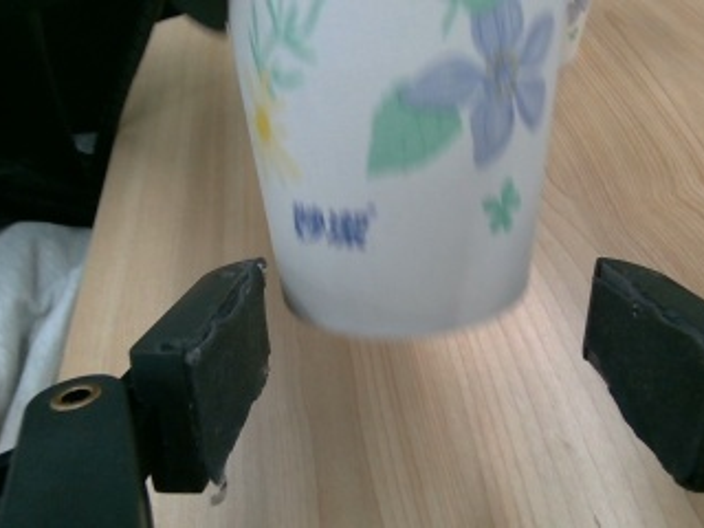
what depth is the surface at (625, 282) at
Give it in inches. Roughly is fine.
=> about 3 in
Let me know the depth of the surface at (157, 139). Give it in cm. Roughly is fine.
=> about 33 cm
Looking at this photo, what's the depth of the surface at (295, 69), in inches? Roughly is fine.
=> about 3 in
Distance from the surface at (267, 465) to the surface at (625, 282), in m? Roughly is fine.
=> about 0.15 m
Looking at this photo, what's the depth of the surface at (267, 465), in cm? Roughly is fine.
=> about 18 cm
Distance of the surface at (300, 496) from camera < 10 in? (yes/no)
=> yes
